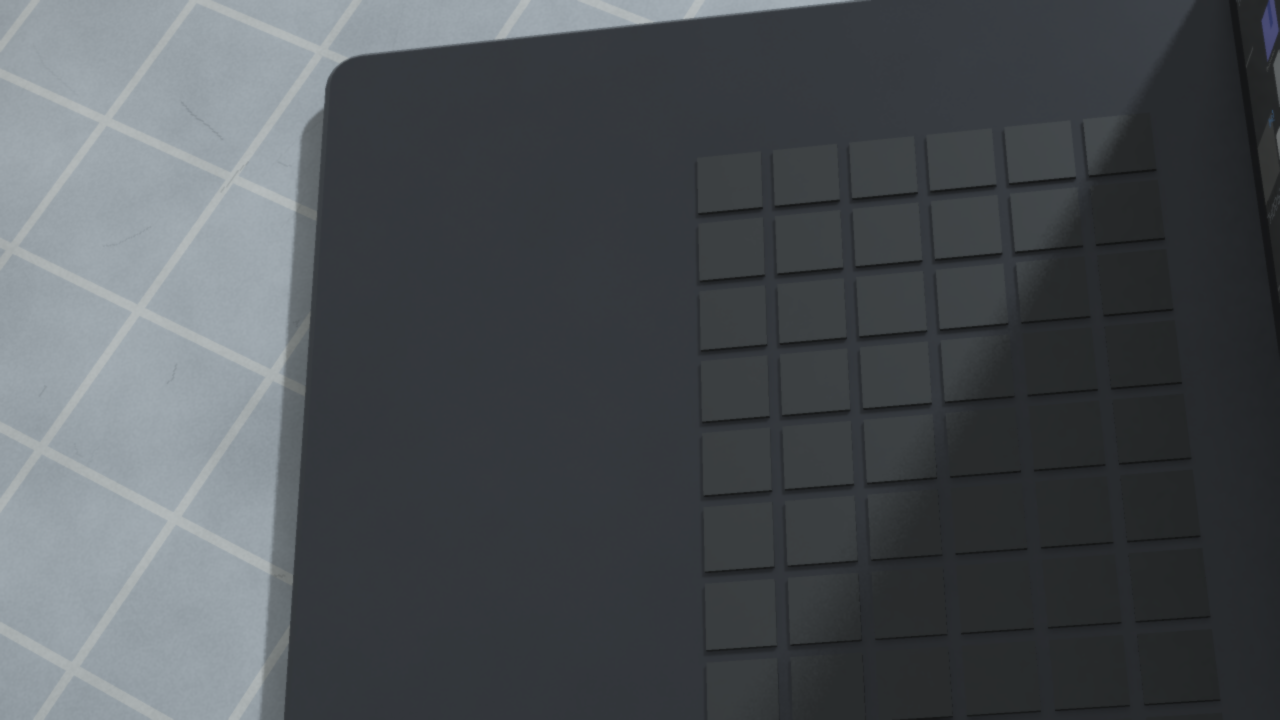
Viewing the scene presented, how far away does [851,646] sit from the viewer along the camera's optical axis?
53.7 cm

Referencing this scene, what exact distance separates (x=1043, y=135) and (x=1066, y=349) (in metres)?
0.059

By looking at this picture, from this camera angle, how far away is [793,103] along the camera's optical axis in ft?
1.982

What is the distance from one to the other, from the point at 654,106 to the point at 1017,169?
3.70 inches

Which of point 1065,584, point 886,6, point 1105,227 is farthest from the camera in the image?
point 886,6

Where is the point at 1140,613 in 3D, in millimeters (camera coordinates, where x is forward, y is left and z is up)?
(527, -110, -55)

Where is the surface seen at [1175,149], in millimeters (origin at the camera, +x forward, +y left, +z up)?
(579, -129, 51)

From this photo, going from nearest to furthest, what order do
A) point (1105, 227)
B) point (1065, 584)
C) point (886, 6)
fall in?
1. point (1065, 584)
2. point (1105, 227)
3. point (886, 6)

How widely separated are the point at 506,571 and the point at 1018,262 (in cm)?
14.1

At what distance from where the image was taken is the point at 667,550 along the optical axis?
55.5 centimetres

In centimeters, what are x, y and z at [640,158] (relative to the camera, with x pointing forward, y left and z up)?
(60.5, 0.0, 5.1)

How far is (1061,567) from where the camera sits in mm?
535

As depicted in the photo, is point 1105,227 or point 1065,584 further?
point 1105,227

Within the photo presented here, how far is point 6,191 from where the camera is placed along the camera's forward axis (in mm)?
651

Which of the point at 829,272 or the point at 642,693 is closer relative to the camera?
the point at 642,693

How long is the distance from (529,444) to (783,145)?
0.099 meters

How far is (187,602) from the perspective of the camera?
0.585m

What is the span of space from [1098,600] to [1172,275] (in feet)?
0.274

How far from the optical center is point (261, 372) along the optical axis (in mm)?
611

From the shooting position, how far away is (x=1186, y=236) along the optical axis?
568mm

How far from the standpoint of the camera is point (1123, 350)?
1.825 feet

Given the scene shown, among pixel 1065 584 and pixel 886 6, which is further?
pixel 886 6

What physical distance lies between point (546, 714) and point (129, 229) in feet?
0.616
